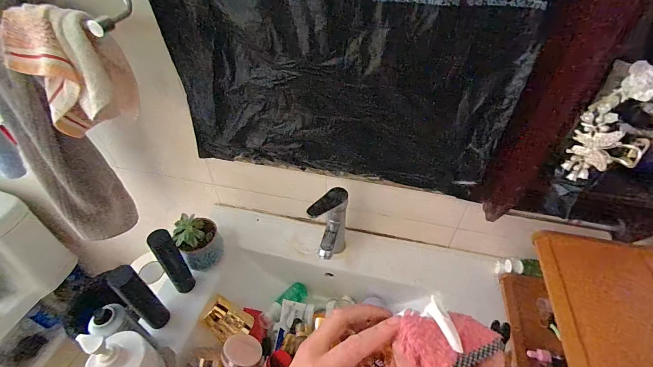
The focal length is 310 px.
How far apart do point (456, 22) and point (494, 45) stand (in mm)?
61

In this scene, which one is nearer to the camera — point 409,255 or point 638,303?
point 638,303

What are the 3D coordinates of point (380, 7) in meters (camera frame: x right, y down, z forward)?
(0.074, -0.244, 0.425)

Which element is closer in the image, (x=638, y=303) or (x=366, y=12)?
(x=366, y=12)

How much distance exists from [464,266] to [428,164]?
30.2cm

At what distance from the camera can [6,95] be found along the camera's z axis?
1.613 ft

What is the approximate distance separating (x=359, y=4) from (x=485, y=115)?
0.26 metres

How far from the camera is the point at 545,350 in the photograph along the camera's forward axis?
1.872ft

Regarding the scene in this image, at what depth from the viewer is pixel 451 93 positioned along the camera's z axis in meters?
0.49

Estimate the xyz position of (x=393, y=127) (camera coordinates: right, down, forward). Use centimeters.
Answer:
(12.1, -10.1, 56.2)

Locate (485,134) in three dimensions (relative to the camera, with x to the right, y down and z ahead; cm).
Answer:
(25.6, -8.0, 50.7)

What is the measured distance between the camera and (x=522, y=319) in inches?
24.13

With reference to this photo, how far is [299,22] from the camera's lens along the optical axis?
1.503ft

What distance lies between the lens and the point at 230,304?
25.72 inches

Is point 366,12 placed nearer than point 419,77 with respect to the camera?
Yes

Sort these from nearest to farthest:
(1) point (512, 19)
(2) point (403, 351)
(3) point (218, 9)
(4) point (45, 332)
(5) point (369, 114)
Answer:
(2) point (403, 351) → (1) point (512, 19) → (3) point (218, 9) → (5) point (369, 114) → (4) point (45, 332)

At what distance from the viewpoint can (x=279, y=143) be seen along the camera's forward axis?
0.63m

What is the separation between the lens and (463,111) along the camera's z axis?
1.650 ft

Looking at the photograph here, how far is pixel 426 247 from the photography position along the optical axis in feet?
2.47

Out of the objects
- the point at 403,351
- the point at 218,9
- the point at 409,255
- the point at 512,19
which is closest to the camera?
the point at 403,351

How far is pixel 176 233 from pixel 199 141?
203mm

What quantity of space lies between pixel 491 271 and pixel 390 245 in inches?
8.92

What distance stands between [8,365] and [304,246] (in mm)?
1143
